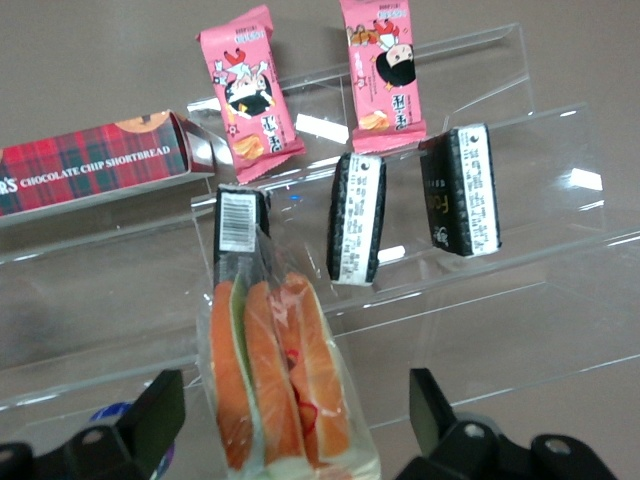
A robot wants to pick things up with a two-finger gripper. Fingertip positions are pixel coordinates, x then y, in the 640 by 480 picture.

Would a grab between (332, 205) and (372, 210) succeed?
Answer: No

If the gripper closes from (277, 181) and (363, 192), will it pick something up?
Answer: No

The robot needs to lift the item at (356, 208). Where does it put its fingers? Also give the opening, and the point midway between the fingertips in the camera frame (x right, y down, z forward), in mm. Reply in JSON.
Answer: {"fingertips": [[311, 215], [393, 221]], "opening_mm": 53, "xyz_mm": [18, -14, 246]}

